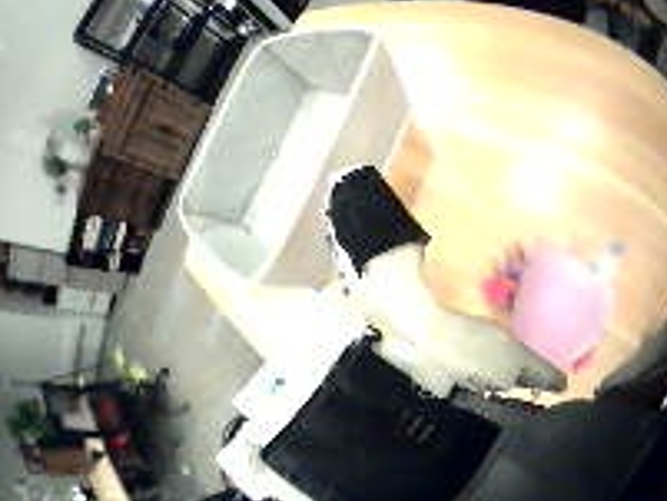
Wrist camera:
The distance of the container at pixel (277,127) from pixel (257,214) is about 18 centimeters.
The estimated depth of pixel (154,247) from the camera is 211 centimeters.
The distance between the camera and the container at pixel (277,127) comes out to 44 centimeters.
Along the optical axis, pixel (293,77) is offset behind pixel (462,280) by 7 centimeters.
